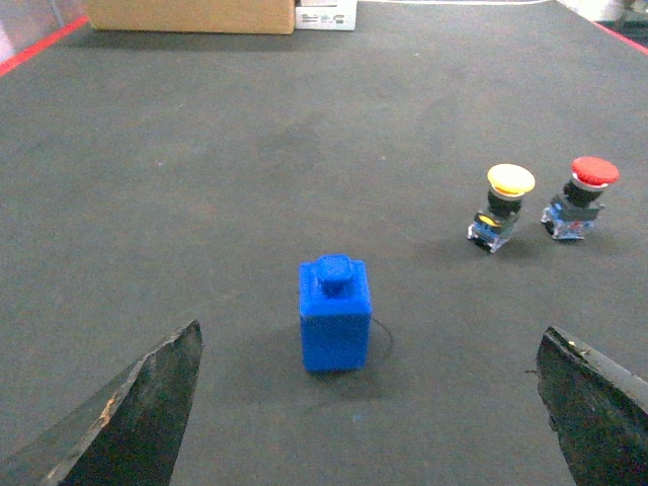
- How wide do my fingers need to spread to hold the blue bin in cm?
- Approximately 4.4cm.
